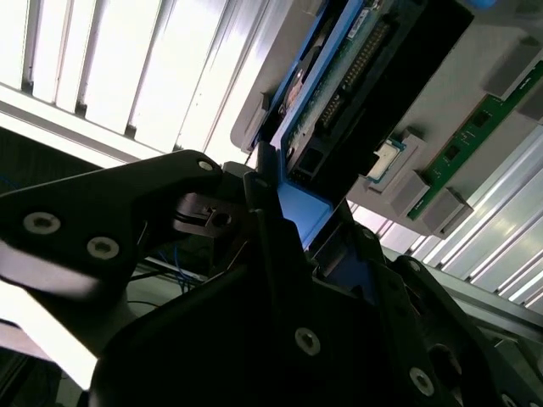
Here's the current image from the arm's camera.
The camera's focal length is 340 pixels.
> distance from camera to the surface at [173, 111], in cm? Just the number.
26.1
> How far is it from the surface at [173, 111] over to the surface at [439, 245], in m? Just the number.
0.272
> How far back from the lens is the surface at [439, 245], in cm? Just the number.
32.5
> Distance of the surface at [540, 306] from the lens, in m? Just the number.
0.365
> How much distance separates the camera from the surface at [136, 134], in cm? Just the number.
27.1
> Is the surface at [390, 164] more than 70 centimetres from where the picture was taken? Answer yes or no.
No.
